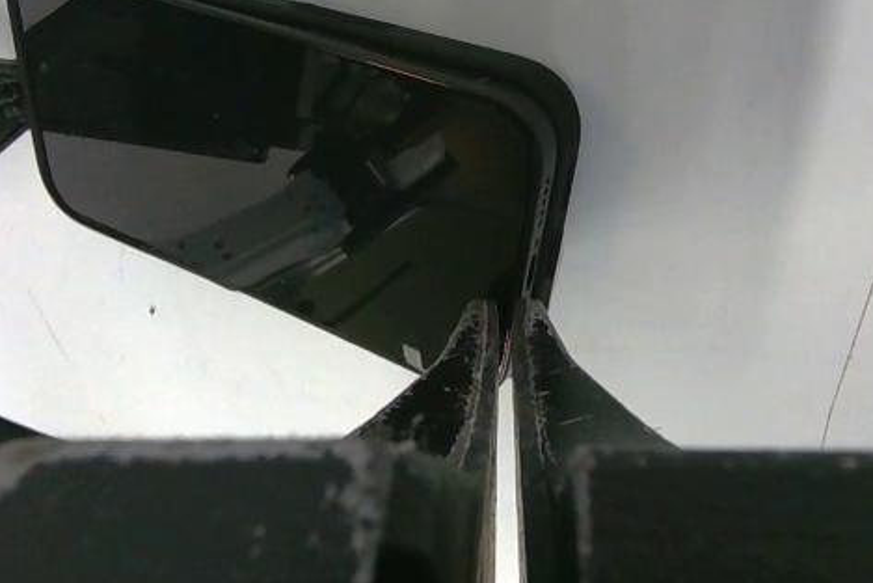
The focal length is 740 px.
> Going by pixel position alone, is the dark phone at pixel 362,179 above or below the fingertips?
above
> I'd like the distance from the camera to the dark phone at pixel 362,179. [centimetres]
around 17.2 cm
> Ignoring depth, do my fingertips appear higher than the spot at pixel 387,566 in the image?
yes
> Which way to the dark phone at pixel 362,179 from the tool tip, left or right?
left
